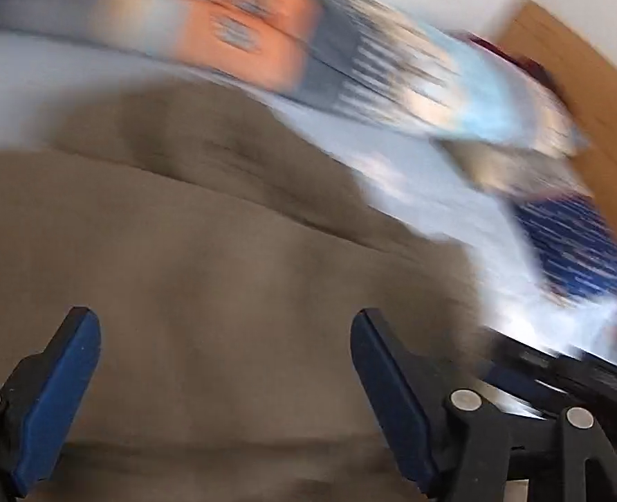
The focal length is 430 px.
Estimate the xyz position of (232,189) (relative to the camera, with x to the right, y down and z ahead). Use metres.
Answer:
(-0.059, -0.048, 0.327)

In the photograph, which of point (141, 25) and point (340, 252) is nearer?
point (340, 252)

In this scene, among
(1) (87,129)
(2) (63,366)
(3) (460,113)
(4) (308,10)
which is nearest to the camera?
(2) (63,366)

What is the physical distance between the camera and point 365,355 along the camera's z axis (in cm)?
10.7

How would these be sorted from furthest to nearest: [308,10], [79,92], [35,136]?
[308,10] → [79,92] → [35,136]

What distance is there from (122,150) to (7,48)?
29.7 centimetres

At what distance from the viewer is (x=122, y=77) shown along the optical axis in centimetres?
46.5

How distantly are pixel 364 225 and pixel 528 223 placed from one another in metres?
0.560

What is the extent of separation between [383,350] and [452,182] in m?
0.712

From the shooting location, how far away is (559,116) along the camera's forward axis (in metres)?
0.782

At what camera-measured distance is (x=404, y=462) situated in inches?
3.17

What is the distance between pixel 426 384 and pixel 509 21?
144.8cm

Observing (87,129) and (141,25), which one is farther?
(141,25)

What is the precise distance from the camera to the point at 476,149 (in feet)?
2.587

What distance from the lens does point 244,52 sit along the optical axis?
0.513 m

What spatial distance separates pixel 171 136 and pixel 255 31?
0.953 ft

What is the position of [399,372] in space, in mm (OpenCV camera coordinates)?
(21, 27, 91)

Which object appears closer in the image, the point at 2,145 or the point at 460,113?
the point at 2,145

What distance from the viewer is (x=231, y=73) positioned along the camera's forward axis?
20.44 inches

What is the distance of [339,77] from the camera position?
59.3cm

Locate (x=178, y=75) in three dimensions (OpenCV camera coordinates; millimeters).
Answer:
(-167, -231, 509)

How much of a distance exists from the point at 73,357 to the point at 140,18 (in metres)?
0.476

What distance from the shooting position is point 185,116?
0.327 metres
